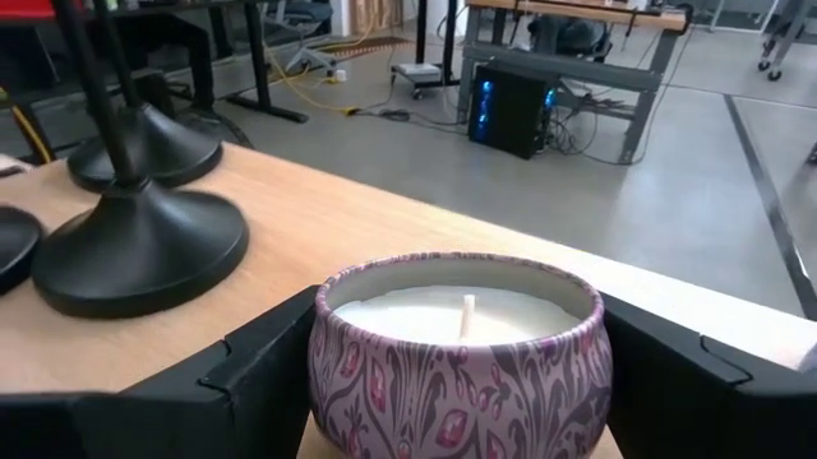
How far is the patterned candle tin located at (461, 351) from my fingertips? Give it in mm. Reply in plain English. The fingertips are 45 mm from the patterned candle tin.
